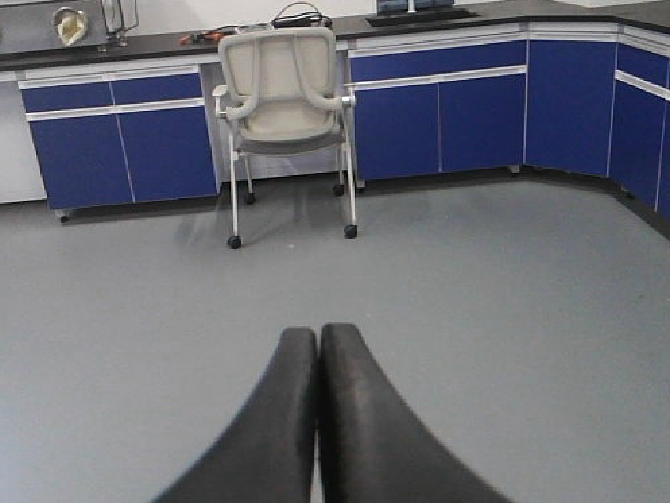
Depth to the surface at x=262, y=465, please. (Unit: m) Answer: 0.076 m.
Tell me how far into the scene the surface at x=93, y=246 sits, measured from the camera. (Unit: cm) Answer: 278.3 cm.
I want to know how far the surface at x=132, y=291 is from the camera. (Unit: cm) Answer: 236.9 cm.
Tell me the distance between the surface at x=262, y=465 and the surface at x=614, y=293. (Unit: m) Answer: 2.229 m.
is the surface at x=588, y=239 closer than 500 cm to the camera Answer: Yes.
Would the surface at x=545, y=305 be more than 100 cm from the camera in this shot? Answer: Yes.
